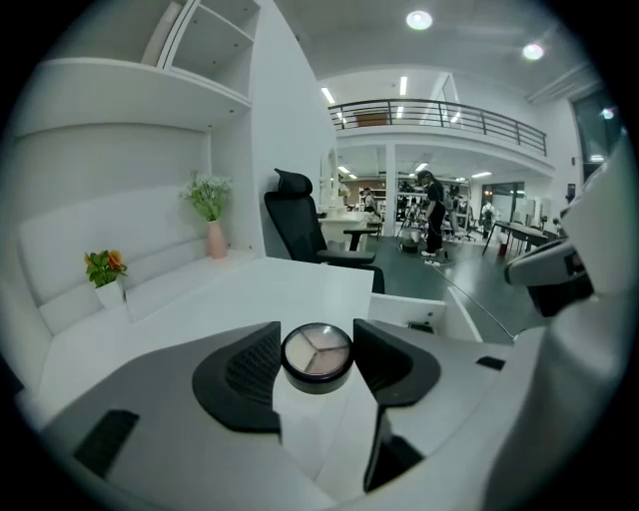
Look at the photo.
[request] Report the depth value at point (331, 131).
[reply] about 178.7cm
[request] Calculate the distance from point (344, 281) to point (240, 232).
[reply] about 41.1cm
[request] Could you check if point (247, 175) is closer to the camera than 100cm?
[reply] yes
